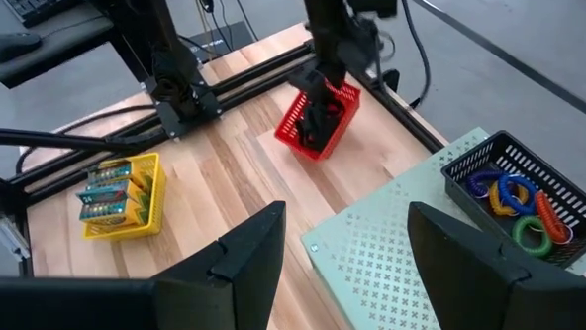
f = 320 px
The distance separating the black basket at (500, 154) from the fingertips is 399 mm.
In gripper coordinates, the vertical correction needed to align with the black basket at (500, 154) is 89 mm down.
